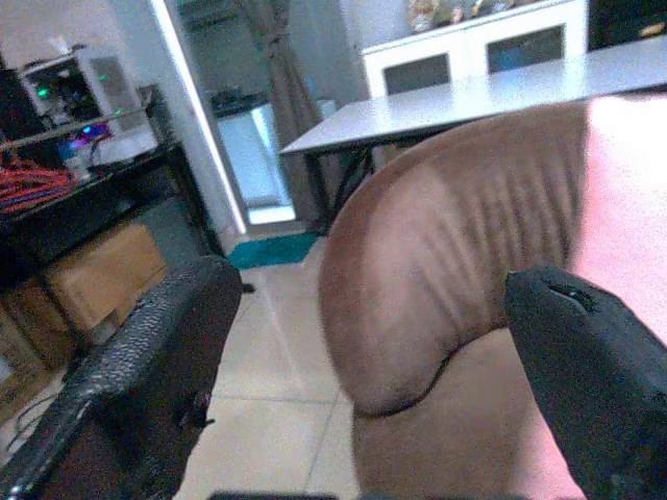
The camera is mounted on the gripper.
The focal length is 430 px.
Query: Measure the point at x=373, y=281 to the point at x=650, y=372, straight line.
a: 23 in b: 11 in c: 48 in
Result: a
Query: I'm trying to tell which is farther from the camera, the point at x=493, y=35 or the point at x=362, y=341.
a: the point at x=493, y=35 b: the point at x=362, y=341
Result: a
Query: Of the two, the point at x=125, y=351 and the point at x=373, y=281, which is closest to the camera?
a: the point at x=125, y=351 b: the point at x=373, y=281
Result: a
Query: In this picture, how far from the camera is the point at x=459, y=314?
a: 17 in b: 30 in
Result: b
